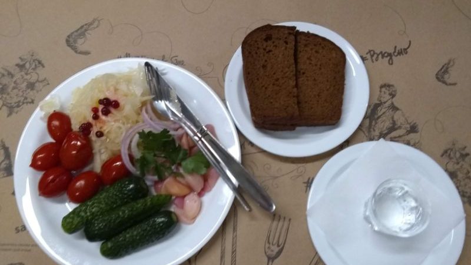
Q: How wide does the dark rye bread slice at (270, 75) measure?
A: About 57 mm
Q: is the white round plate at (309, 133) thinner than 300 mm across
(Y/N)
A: Y
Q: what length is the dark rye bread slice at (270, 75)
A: About 115 mm
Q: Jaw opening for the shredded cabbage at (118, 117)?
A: About 83 mm
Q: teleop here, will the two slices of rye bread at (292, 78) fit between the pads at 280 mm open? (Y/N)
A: Y
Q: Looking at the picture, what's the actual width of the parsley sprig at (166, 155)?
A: About 48 mm
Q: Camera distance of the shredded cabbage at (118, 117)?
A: About 658 mm
